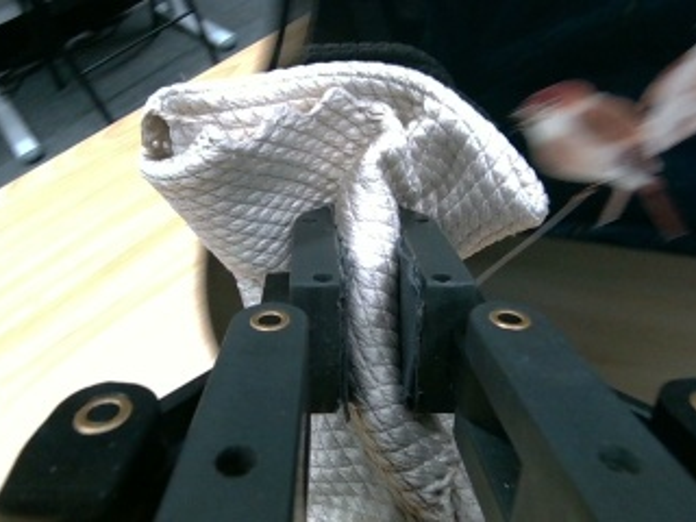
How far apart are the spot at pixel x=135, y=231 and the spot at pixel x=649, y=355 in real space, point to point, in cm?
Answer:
I'd say 31.3 centimetres.
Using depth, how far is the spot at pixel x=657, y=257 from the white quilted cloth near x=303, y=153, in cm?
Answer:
~24.9 centimetres
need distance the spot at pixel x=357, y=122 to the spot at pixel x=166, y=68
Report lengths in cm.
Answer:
Around 176.6 centimetres.
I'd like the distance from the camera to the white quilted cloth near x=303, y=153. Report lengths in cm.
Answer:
Roughly 10.5 centimetres from the viewpoint.
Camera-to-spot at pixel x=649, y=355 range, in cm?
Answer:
The camera is 23.8 centimetres from the spot at pixel x=649, y=355.
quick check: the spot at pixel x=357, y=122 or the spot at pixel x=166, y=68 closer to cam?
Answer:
The spot at pixel x=357, y=122 is closer to the camera.
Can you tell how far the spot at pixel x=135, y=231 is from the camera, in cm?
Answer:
I'd say 32.0 centimetres.
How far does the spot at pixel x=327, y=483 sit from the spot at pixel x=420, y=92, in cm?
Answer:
8.7 centimetres
